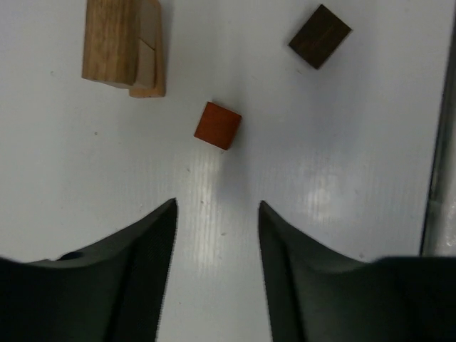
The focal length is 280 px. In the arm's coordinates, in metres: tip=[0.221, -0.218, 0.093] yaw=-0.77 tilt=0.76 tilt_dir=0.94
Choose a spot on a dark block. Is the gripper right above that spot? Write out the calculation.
Dark block: pixel (323, 32)
Going straight down, the gripper lands at: (234, 180)
Error right in the image ≈ 0.065 m
Error up in the image ≈ 0.110 m
Image right, in the arm's axes = (cos(yaw), sin(yaw)) = (cos(-0.77), sin(-0.77)) = (0.718, -0.696)
Image up, in the arm's axes = (-sin(yaw), cos(yaw)) = (0.696, 0.718)
Move = error right × image right + error up × image up = 0.065 × (0.718, -0.696) + 0.110 × (0.696, 0.718) = (0.123, 0.034) m
Goal = tip + move = (0.221, -0.218) + (0.123, 0.034) = (0.344, -0.184) m
Length of the move = √(0.123² + 0.034²) = 0.128 m
Lined up (within 0.02 m)? 0.128 ≥ 0.02, so no
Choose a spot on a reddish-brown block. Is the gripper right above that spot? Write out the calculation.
Reddish-brown block: pixel (219, 122)
Going straight down, the gripper lands at: (234, 180)
Error right in the image ≈ -0.011 m
Error up in the image ≈ 0.047 m
Image right, in the arm's axes = (cos(yaw), sin(yaw)) = (cos(-0.77), sin(-0.77)) = (0.718, -0.696)
Image up, in the arm's axes = (-sin(yaw), cos(yaw)) = (0.696, 0.718)
Move = error right × image right + error up × image up = -0.011 × (0.718, -0.696) + 0.047 × (0.696, 0.718) = (0.025, 0.041) m
Goal = tip + move = (0.221, -0.218) + (0.025, 0.041) = (0.246, -0.177) m
Length of the move = √(0.025² + 0.041²) = 0.048 m
Lined up (within 0.02 m)? 0.048 ≥ 0.02, so no
